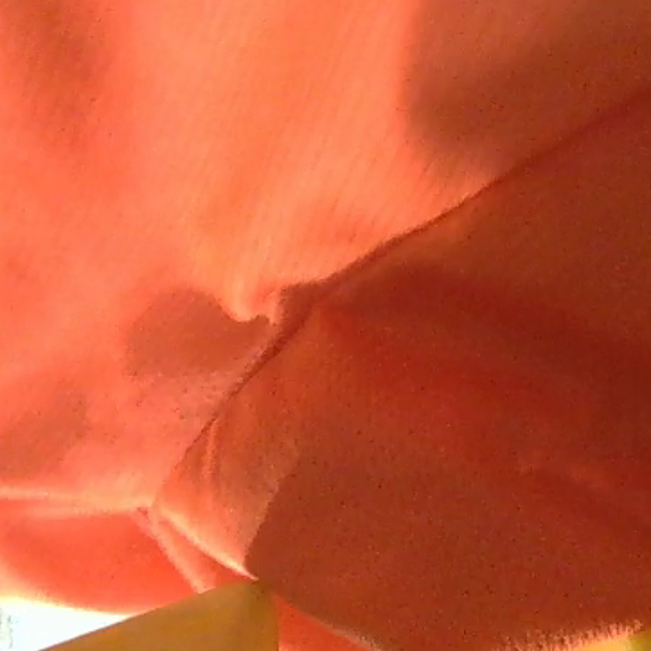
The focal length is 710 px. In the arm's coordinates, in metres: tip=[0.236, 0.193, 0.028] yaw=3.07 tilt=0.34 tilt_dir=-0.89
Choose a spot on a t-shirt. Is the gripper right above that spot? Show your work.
T-shirt: pixel (518, 277)
Where the gripper would land: (424, 615)
Offset right in the picture ≈ 0.012 m
Offset up in the picture ≈ 0.045 m
Picture right, in the arm's axes = (cos(yaw), sin(yaw)) = (cos(3.07), sin(3.07)) = (-0.997, 0.072)
Picture up, in the arm's axes = (-sin(yaw), cos(yaw)) = (-0.072, -0.997)
Move = offset right × picture right + offset up × picture up = 0.012 × (-0.997, 0.072) + 0.045 × (-0.072, -0.997) = (-0.015, -0.044) m
Goal = tip + move = (0.236, 0.193) + (-0.015, -0.044) = (0.221, 0.149) m
Distance to move = √((-0.015)² + (-0.044)²) = 0.046 m
Lined up (within 0.02 m)? 0.046 ≥ 0.02, so no
